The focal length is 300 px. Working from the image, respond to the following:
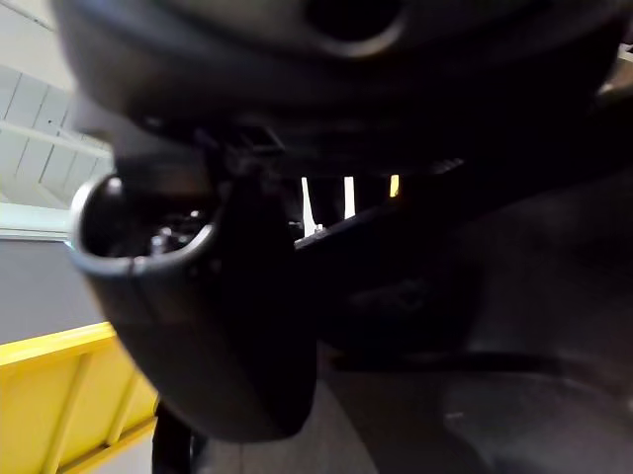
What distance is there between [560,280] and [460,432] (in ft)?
0.15

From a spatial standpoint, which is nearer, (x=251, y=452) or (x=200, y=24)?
(x=200, y=24)

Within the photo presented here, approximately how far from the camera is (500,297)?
0.08 m

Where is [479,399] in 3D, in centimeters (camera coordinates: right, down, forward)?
(4.0, 4.1, 7.7)

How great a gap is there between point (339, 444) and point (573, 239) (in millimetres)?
82

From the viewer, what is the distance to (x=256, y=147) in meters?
0.06

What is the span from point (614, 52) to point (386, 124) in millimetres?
37

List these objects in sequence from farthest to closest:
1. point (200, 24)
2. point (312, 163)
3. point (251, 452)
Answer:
1. point (251, 452)
2. point (312, 163)
3. point (200, 24)

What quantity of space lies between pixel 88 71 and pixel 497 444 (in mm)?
121

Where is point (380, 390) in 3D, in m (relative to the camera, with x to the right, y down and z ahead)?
(0.016, 0.042, 0.084)

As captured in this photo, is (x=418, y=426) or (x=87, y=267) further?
(x=418, y=426)

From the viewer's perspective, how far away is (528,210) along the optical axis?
75 millimetres

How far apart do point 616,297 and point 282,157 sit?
0.08 metres

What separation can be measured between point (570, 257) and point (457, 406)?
4.7 cm

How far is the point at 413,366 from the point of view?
0.08 meters

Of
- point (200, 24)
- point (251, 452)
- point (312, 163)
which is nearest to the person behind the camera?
point (200, 24)

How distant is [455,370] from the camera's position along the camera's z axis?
0.08 meters

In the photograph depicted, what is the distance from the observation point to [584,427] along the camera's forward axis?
0.07 m

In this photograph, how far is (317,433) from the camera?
0.08 m

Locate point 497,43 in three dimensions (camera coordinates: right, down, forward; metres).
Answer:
(0.026, -0.030, 0.045)

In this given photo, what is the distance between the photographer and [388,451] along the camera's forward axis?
0.271 feet

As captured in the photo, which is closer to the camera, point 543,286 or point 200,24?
point 200,24

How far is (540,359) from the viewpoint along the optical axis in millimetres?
73
